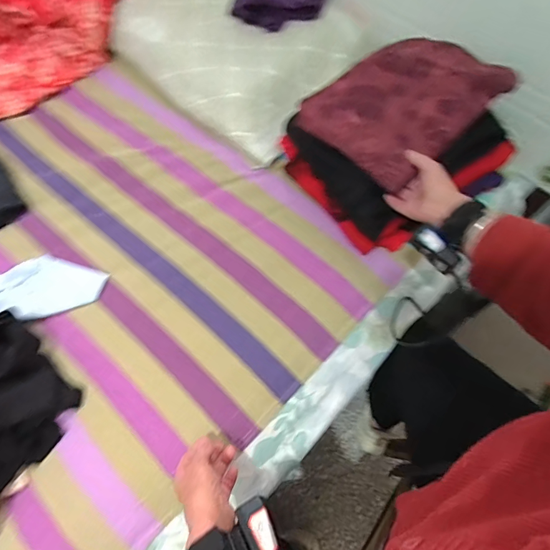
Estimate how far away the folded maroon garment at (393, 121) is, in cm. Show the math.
Edge pixels: (296, 120), (518, 78)
True size ≈ 37.2 cm
Size in pixels = √((518 - 296)² + (120 - 78)²) = 226 px
Focal length ≈ 370 px
Distance = focal length · true size / size in pixels = 370 · 37.2 / 226 = 60.9 cm
